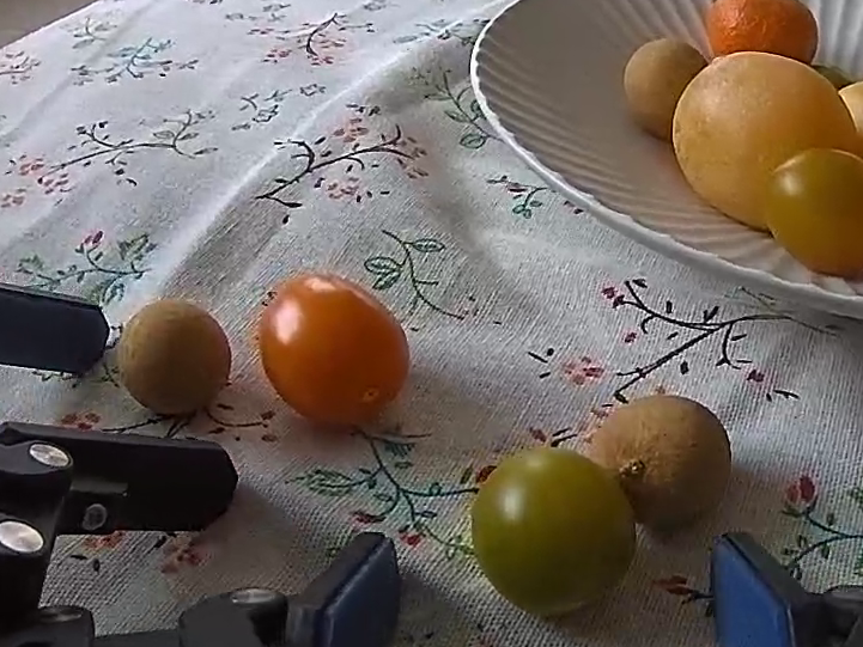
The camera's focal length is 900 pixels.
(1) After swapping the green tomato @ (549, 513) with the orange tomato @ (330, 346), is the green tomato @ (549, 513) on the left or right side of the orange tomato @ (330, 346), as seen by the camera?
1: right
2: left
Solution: 2
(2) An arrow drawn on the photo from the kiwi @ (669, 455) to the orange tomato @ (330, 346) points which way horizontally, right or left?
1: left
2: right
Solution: 1
